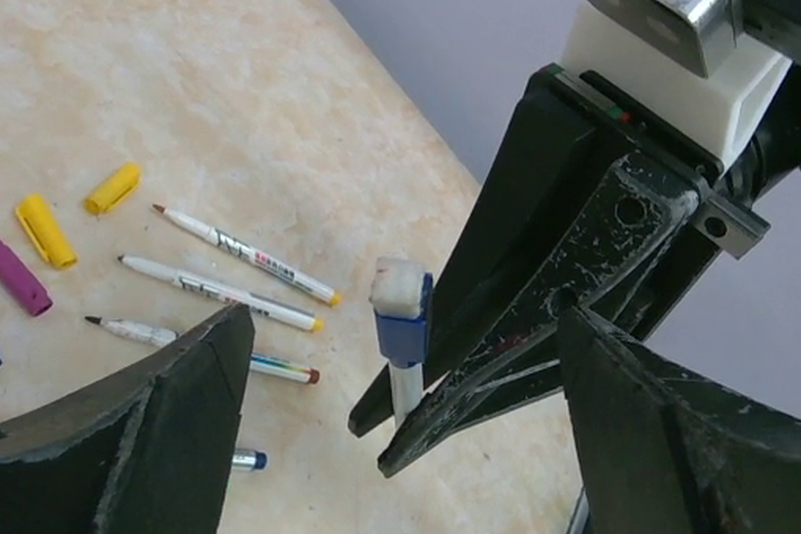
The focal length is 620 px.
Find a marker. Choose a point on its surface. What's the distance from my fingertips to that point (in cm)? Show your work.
Where the fingertips would meet: pixel (406, 321), depth ≈ 14.9 cm
Marker: pixel (203, 232), depth ≈ 38.2 cm
Ahead = object depth − fingertip depth = 38.2 − 14.9 = 23.3 cm
Right of the fingertips ≈ -12.5 cm
Down from the fingertips ≈ -2.5 cm
Distance = √(ahead² + right² + down²) = √(23.3² + (-12.5)² + (-2.5)²) = 26.6 cm
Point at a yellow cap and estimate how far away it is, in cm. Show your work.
Location: (33, 213)
Edges: (25, 199), (63, 266)
Apparent size = √((63 − 25)² + (266 − 199)²) = 77 px
Physical size ≈ 4.1 cm
Depth = focal length × physical size ÷ apparent size = 620 × 4.1 ÷ 77 = 33.0 cm
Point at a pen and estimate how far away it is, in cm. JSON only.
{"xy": [288, 370], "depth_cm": 36.2}
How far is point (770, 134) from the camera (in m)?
0.223
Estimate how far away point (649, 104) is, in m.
0.171
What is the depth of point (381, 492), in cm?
36.8
